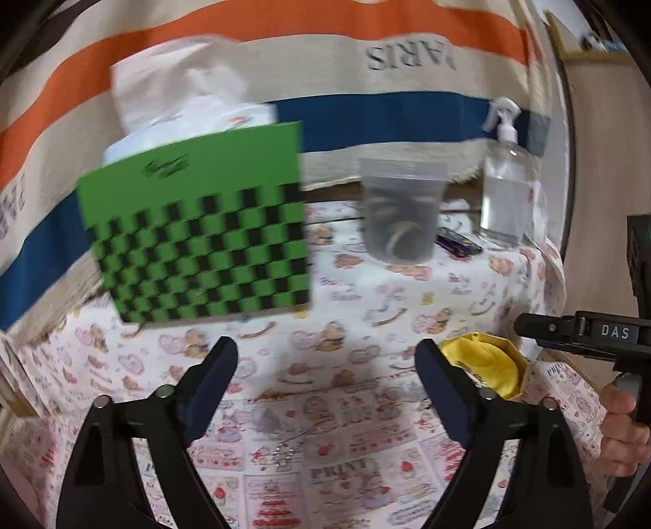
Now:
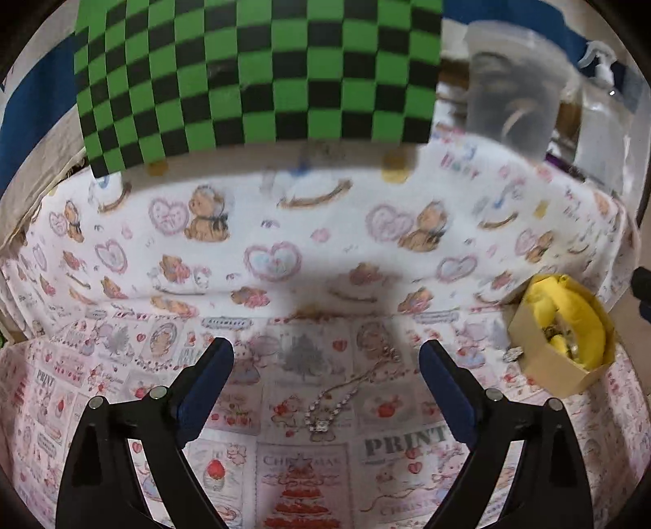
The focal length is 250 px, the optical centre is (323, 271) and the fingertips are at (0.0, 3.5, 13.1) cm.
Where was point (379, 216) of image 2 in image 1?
[297, 337]
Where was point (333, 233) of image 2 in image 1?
[271, 349]
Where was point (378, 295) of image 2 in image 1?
[313, 379]
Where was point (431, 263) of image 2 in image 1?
[342, 355]
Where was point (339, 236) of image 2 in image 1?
[275, 350]
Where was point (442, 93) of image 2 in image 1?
[351, 214]
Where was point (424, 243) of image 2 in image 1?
[331, 346]
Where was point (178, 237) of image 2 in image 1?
[179, 356]
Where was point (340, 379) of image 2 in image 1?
[293, 434]
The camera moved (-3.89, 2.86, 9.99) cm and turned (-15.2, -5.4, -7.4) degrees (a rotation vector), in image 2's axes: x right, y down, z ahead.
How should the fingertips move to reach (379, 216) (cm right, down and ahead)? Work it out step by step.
In image 1: (297, 337)
Lens distortion: small
Corrected for the turn = (297, 337) rotated by (15.2, 5.4, 7.4) degrees = (317, 267)
Disparity in x = 317 - 379 = -62 px
Pixels from centre = 317 - 323 = -6 px
Depth = (focal length × move right - pixels from centre × move ahead) / disparity = (250 × (-3.89) - (-6) × 9.99) / (-62) = (-972.5 - (-59.94)) / (-62) = -912.56 / (-62) = 14.7 cm
Right of the camera = (x - centre x) × depth / focal length = (379 - 323) × 14.7 / 250 = 3.3 cm
Down from the camera = (y - centre y) × depth / focal length = (216 - 271) × 14.7 / 250 = -3.2 cm
Offset = (right, down, depth) - fingertips = (3.3, -3.2, 14.7) - (0.0, 3.5, 13.1) = (3.3, -6.7, 1.6) cm
Between the fingers? no
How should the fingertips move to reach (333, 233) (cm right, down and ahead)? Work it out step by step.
In image 1: (271, 349)
Lens distortion: too large to triangulate
Estimated depth ≈ 14.5 cm
Right of the camera = (x - centre x) × depth / focal length = (333 - 323) × 14.5 / 250 = 0.6 cm
Down from the camera = (y - centre y) × depth / focal length = (233 - 271) × 14.5 / 250 = -2.2 cm
Offset = (right, down, depth) - fingertips = (0.6, -2.2, 14.5) - (0.0, 3.5, 13.1) = (0.6, -5.7, 1.4) cm
Between the fingers? no
